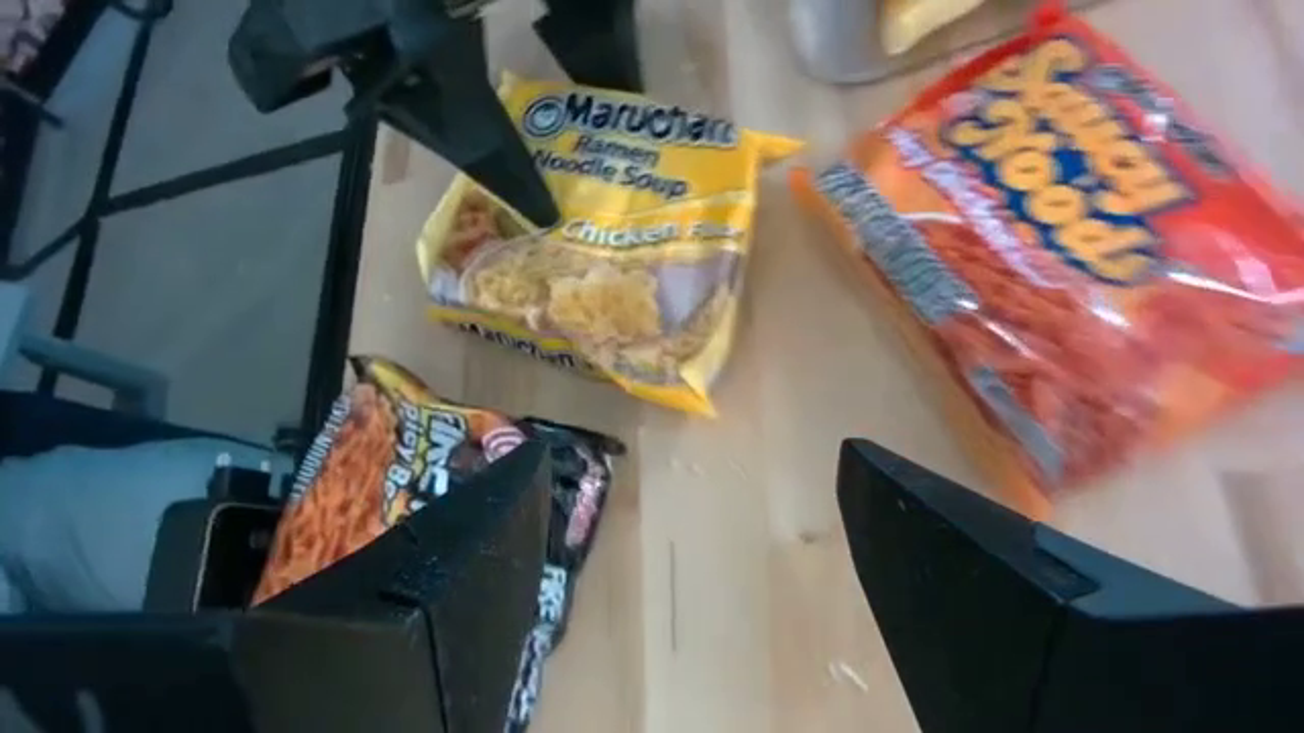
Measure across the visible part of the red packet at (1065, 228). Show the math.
Physical size ≈ 13.2 cm
Endpoints: (956, 70), (1203, 426)
Size in pixels = sqrt((1203 - 956)^2 + (426 - 70)^2) = 433 px
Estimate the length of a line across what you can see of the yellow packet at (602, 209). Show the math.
Physical size ≈ 10.6 cm
Endpoints: (555, 359), (638, 97)
Size in pixels = sqrt((638 - 555)^2 + (359 - 97)^2) = 275 px
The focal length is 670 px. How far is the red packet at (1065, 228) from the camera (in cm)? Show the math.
Distance = focal length * physical size / size in pixels = 670 * 13.2 / 433 = 20.4 cm
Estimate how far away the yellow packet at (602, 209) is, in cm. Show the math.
Distance = focal length * physical size / size in pixels = 670 * 10.6 / 275 = 25.8 cm
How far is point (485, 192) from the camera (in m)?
0.265
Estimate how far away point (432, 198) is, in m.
0.320
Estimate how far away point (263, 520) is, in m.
0.250
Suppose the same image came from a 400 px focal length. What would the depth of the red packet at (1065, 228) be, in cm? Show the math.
Distance = focal length * physical size / size in pixels = 400 * 13.2 / 433 = 12.2 cm
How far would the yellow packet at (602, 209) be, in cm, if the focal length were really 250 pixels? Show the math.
Distance = focal length * physical size / size in pixels = 250 * 10.6 / 275 = 9.6 cm
